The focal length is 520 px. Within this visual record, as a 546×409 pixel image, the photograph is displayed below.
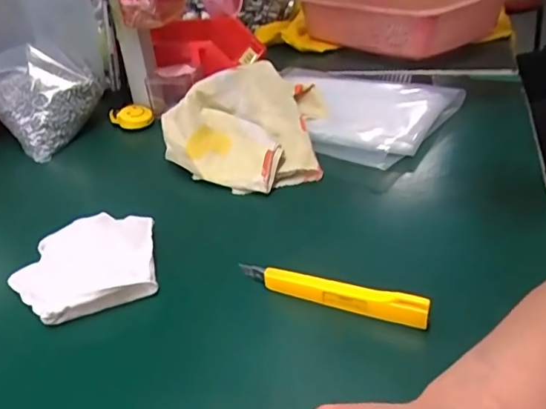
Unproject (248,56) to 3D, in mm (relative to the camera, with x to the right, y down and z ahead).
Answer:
(-34, -210, 734)

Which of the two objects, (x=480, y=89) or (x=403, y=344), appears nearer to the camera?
(x=403, y=344)

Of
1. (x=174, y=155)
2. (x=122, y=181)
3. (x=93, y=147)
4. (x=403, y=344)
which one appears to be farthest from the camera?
(x=93, y=147)

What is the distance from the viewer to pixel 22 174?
61.1 centimetres

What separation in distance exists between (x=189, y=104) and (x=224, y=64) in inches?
5.95

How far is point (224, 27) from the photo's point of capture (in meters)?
0.74

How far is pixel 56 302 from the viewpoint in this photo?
362mm

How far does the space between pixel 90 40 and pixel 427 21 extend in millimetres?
428

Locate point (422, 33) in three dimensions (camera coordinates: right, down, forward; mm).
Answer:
(203, -233, 723)

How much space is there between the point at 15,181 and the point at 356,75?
1.503ft

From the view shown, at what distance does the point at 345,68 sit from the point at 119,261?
1.486ft

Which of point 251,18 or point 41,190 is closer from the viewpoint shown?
point 41,190

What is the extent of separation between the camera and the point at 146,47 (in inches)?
25.24

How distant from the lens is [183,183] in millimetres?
526

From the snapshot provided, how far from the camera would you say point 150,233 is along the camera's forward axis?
419 mm

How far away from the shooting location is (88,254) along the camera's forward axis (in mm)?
399

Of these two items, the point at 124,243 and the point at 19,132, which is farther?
the point at 19,132

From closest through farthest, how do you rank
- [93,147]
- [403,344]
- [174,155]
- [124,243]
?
[403,344] < [124,243] < [174,155] < [93,147]

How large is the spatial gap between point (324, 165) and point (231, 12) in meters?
0.40

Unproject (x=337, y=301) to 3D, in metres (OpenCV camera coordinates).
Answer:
(0.043, 0.066, 0.355)

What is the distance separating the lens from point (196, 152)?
516 mm

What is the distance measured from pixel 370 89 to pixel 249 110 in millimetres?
162

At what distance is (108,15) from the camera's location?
61.4cm
